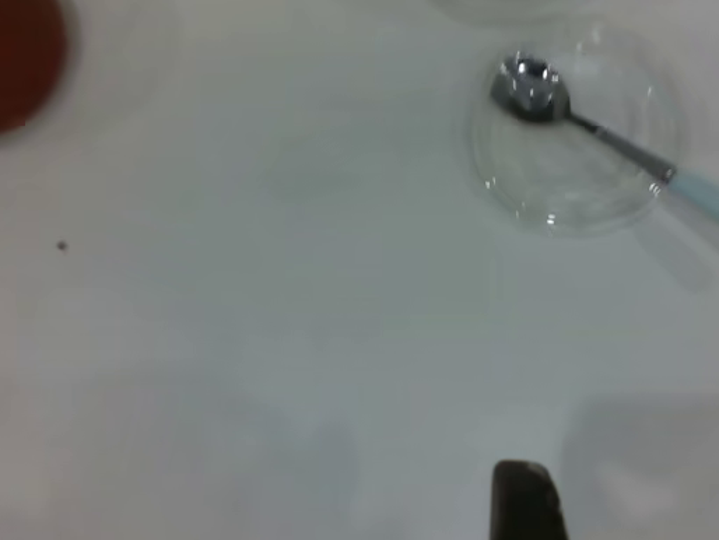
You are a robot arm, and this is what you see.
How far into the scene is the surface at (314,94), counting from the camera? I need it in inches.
Approximately 15 in.
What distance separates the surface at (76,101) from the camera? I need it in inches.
The camera is 16 in from the surface at (76,101).
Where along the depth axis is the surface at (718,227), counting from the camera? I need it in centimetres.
The depth is 33 cm.
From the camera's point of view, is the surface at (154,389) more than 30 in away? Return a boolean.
false
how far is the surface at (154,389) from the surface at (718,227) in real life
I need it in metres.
approx 0.24 m
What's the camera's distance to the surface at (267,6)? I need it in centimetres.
Around 39 cm.
